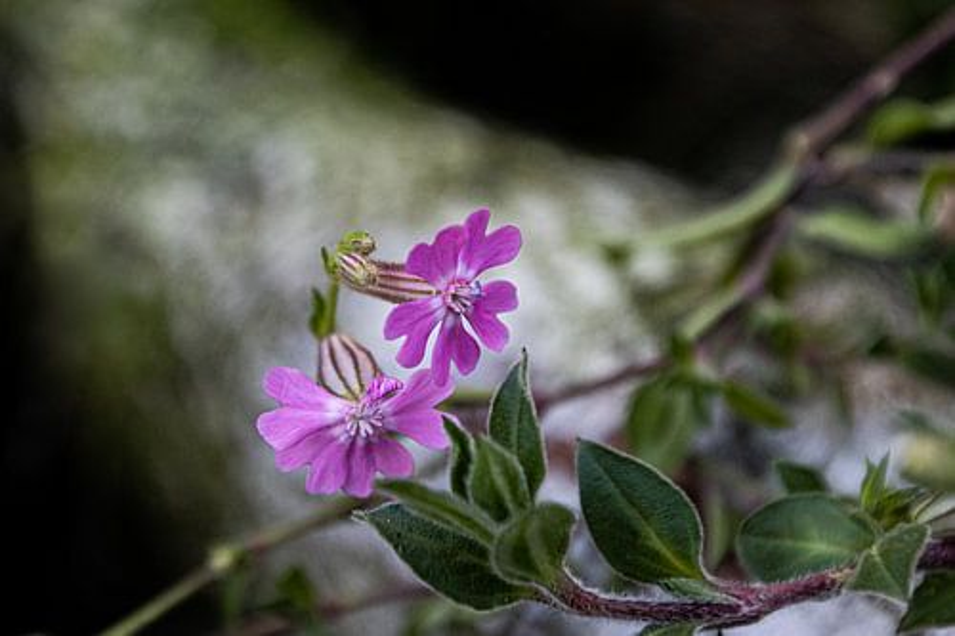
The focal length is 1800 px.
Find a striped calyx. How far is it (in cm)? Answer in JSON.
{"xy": [381, 279], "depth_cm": 22.7}
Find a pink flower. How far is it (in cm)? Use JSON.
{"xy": [350, 428], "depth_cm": 21.8}
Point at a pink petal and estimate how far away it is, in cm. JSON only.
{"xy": [293, 424], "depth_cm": 21.4}
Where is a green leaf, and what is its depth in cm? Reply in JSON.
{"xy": [445, 558], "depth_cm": 20.7}
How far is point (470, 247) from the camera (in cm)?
22.0
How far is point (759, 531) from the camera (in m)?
0.234
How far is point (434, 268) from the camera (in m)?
0.218
